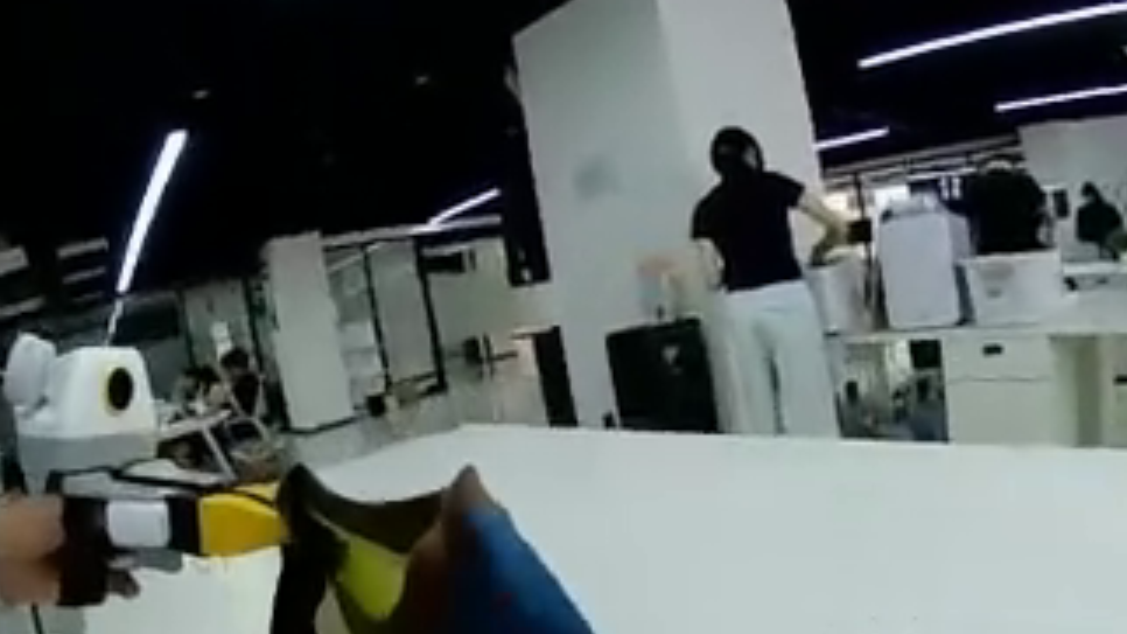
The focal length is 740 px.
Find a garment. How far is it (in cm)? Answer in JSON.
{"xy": [743, 215], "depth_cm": 257.6}
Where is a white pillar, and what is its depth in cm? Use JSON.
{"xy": [666, 57], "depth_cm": 286.8}
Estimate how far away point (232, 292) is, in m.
5.682
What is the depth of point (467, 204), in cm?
570.5
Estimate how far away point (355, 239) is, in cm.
605.3
